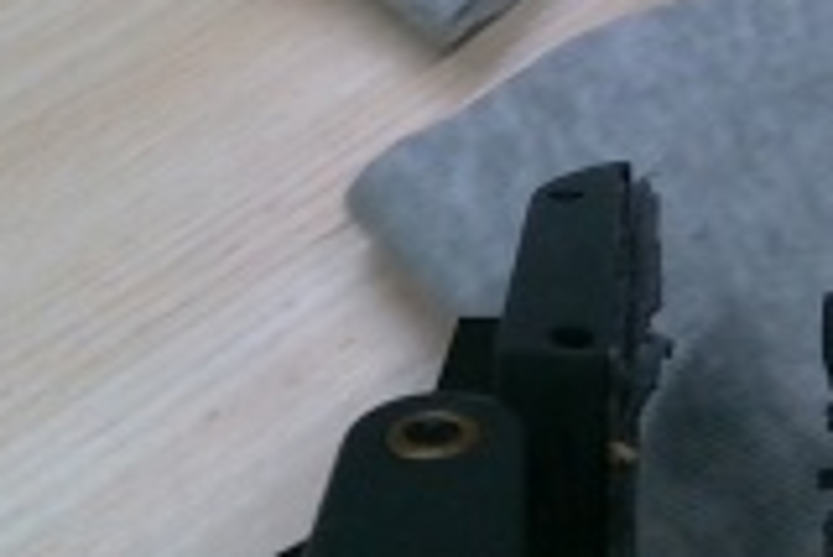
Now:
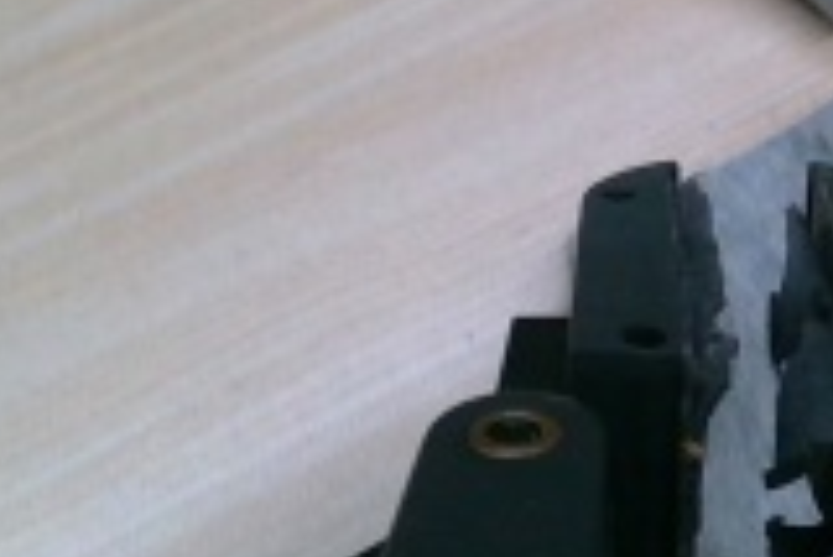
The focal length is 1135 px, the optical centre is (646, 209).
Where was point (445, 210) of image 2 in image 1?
out of view
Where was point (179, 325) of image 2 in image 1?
out of view
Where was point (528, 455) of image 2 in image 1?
on the gripper
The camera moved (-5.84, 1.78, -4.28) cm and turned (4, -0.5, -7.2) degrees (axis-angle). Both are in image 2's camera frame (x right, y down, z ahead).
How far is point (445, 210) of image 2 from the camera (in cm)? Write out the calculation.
Same point in image 1: out of view, so can't triangulate
Depth: about 17.5 cm
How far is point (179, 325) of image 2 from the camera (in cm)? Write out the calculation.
Same point in image 1: out of view, so can't triangulate
Depth: about 15.9 cm
